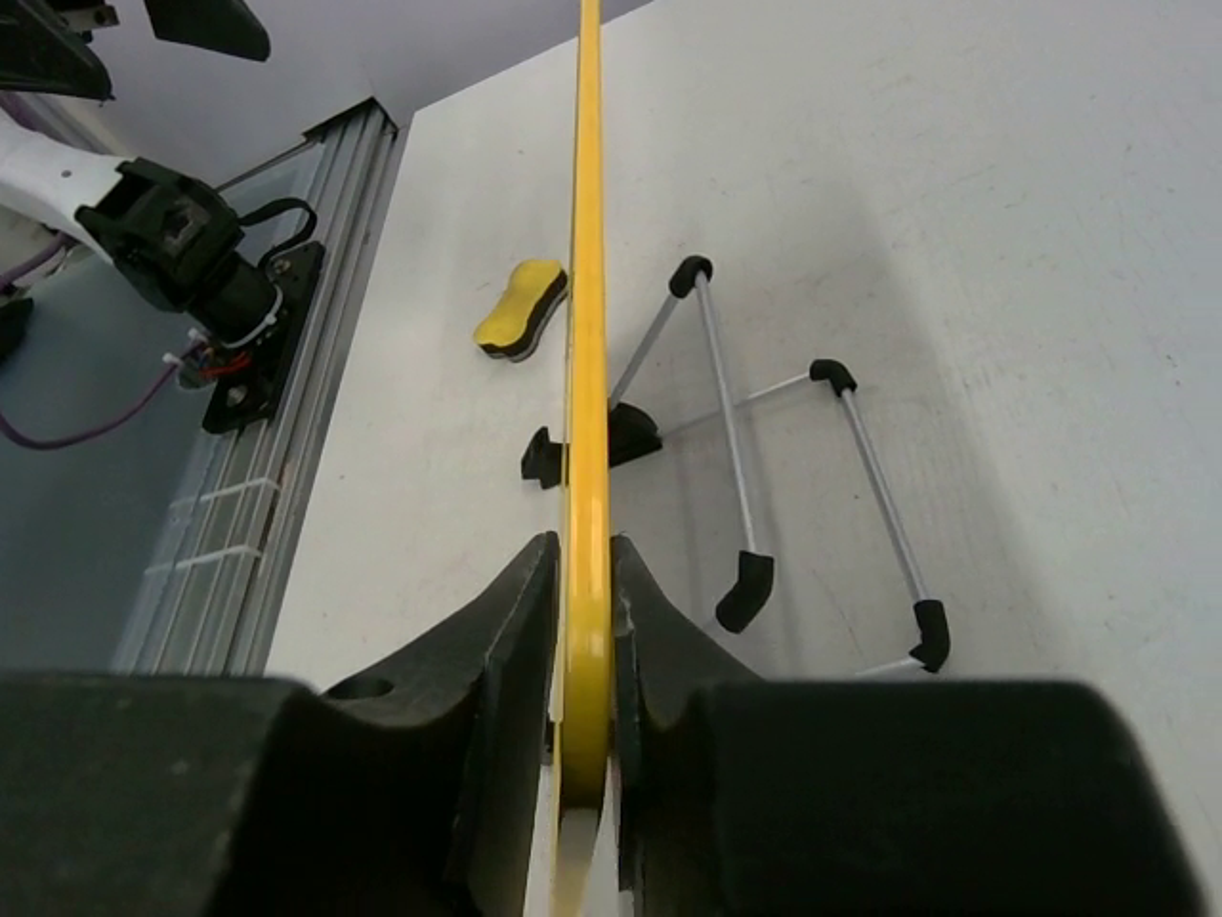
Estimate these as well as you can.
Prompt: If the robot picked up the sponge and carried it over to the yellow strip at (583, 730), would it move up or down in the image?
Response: down

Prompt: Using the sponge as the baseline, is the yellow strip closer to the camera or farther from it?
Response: closer

